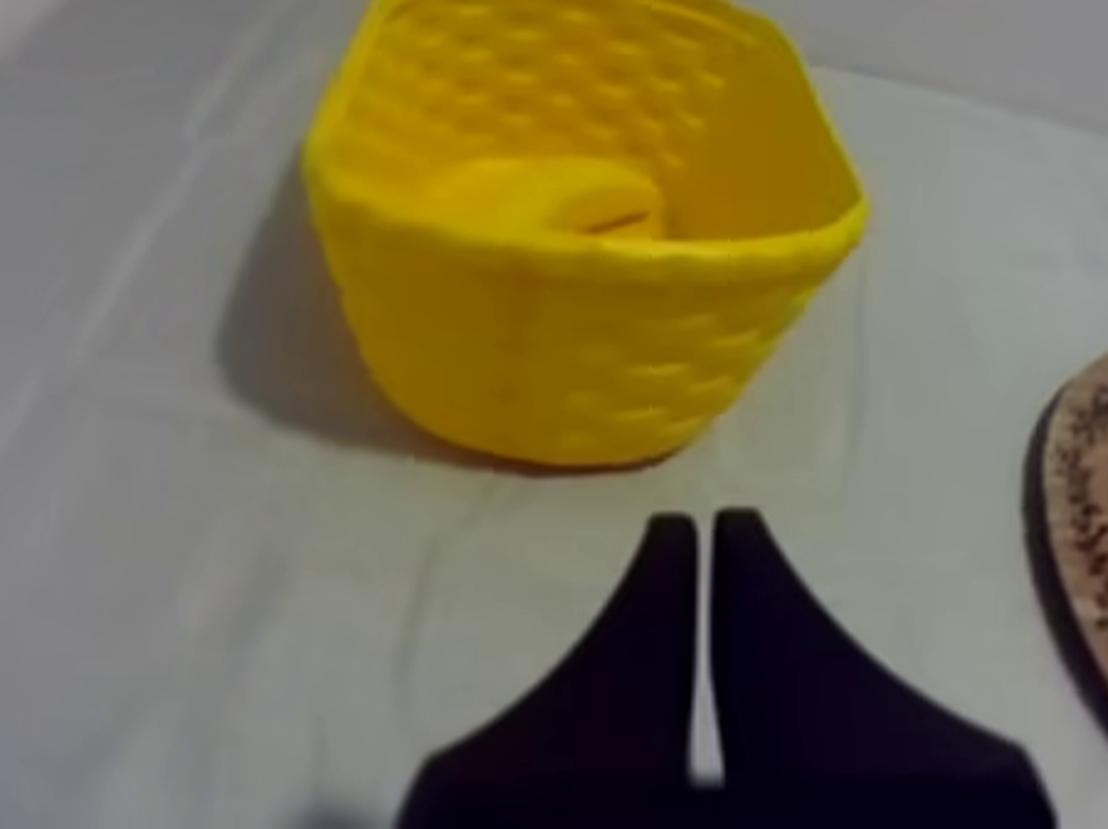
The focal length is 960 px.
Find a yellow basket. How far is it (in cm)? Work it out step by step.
Pixel: (561, 344)
Edge pixels: (310, 142), (815, 286)
Size in pixels = sqrt((815 - 310)^2 + (286 - 142)^2) = 525 px
Actual size: about 17.7 cm
Depth = focal length * actual size / size in pixels = 960 * 17.7 / 525 = 32.4 cm
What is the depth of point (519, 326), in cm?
29.9
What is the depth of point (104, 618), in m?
0.273
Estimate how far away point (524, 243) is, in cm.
27.3
